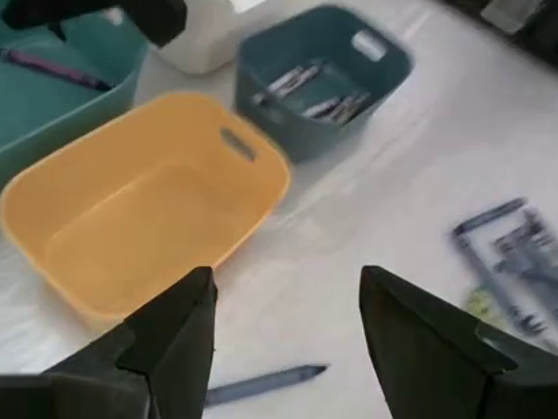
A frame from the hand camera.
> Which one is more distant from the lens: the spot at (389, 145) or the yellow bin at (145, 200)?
The spot at (389, 145).
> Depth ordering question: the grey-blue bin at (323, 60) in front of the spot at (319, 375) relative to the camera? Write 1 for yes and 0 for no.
0
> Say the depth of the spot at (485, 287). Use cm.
36.6 centimeters.
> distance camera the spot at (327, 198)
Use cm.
37.3 centimeters.
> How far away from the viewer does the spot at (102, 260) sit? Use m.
0.263 meters.
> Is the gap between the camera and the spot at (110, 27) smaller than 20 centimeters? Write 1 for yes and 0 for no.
0
